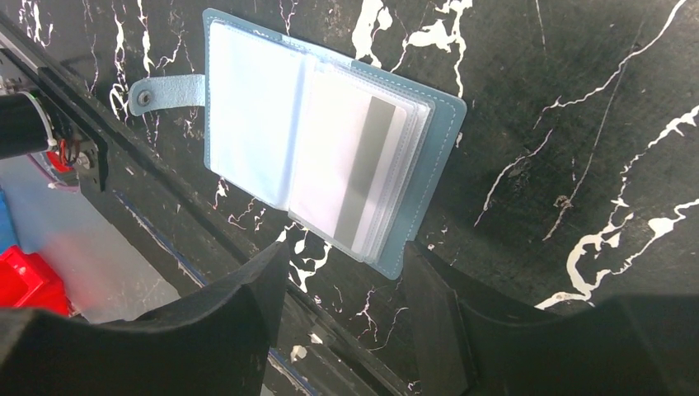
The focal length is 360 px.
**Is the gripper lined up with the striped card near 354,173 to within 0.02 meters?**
Yes.

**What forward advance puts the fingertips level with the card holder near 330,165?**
Approximately 0.055 meters.

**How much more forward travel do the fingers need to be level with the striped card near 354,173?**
Approximately 0.047 meters.

